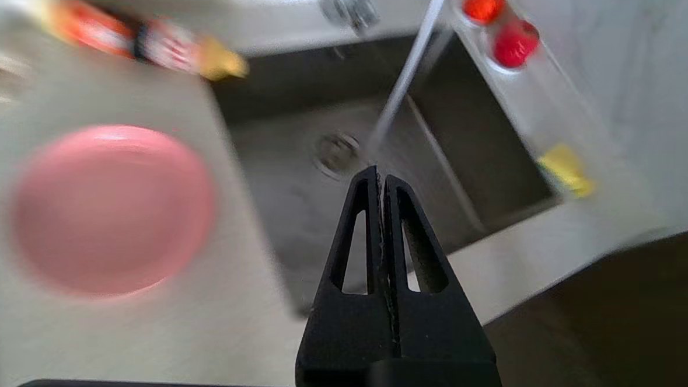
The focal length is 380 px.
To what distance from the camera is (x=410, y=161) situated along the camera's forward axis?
2.773ft

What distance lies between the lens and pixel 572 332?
1.526 m

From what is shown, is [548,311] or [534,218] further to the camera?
[548,311]

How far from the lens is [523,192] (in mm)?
717

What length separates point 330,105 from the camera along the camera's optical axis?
0.815 metres

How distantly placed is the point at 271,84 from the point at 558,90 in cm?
54.3

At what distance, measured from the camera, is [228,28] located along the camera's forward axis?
594mm

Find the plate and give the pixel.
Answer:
(112, 208)

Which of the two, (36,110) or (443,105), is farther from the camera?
(443,105)

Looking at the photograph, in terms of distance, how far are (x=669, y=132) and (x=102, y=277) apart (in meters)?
0.822

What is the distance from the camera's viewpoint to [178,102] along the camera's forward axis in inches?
19.93

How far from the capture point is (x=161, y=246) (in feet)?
1.387

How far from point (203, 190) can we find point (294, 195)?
11.50 inches

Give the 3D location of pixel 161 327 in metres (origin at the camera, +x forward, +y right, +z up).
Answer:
(0.393, -0.193, -0.141)

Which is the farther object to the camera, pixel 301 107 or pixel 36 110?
pixel 301 107

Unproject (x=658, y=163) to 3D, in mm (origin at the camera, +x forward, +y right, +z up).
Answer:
(627, 522, 50)

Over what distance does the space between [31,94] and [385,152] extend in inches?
23.95

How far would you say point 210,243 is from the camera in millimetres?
443
